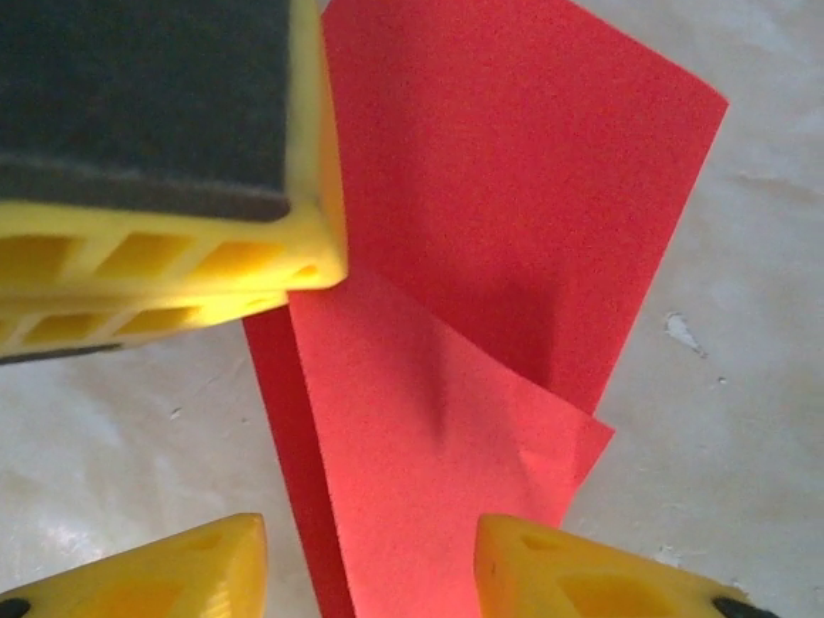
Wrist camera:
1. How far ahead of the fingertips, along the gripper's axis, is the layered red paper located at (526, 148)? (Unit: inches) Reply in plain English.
Approximately 3.2in.
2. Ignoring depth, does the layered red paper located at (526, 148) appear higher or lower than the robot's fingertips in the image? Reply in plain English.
The layered red paper located at (526, 148) is higher in the image.
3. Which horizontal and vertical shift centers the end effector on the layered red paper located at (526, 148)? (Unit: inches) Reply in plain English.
Adjust 1.6in right and 2.1in up.
